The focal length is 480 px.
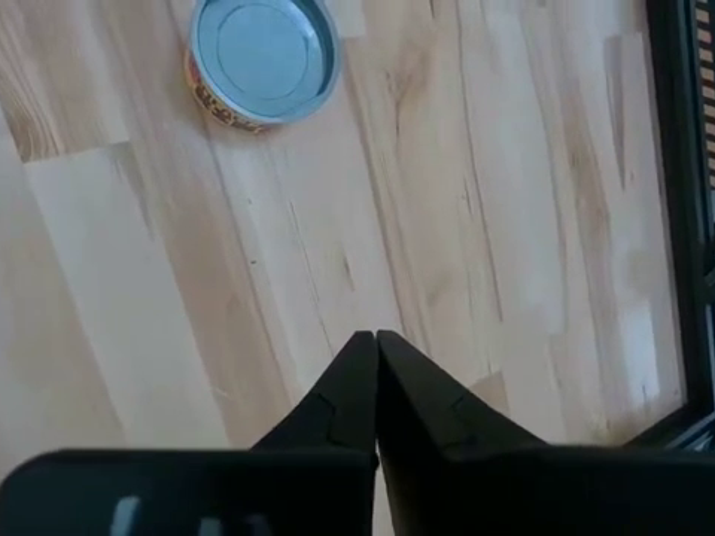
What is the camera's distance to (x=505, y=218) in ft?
1.04

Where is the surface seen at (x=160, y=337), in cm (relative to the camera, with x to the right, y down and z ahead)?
(-9.5, 3.3, 22.3)

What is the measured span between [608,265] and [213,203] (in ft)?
0.95

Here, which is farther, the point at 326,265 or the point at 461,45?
the point at 461,45

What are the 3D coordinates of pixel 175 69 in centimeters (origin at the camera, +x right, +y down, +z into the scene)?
(-8.6, -9.3, 21.8)

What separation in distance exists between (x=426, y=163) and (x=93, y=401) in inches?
8.55

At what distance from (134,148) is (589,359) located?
0.34 meters

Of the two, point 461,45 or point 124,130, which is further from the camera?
point 461,45

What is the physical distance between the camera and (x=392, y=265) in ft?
0.92

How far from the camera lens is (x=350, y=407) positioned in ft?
0.23

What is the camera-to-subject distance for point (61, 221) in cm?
20.1

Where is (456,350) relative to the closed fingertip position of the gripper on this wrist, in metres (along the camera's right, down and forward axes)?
(0.059, 0.033, 0.196)

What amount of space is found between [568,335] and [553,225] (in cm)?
8.1

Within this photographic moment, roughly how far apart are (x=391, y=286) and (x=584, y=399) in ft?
0.63

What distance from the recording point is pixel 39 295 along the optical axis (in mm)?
198

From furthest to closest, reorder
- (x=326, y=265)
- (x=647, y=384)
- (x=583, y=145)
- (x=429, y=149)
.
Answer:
1. (x=647, y=384)
2. (x=583, y=145)
3. (x=429, y=149)
4. (x=326, y=265)

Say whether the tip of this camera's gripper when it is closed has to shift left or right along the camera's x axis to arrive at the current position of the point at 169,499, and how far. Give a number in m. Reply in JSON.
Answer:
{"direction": "left", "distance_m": 0.017}

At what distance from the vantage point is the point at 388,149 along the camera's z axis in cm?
27.3

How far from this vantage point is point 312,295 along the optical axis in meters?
0.26

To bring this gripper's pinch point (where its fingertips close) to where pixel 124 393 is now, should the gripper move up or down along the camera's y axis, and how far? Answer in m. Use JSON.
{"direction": "down", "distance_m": 0.040}

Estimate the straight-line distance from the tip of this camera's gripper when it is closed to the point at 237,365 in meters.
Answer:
0.15

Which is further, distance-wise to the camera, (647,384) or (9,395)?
(647,384)

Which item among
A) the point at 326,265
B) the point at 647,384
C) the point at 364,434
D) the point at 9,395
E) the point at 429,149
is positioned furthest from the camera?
the point at 647,384

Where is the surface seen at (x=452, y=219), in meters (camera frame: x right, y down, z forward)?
(0.057, -0.030, 0.297)

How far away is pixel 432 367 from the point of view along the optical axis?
0.281ft

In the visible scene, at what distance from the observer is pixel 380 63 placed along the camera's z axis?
26.8cm

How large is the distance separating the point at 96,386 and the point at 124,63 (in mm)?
148
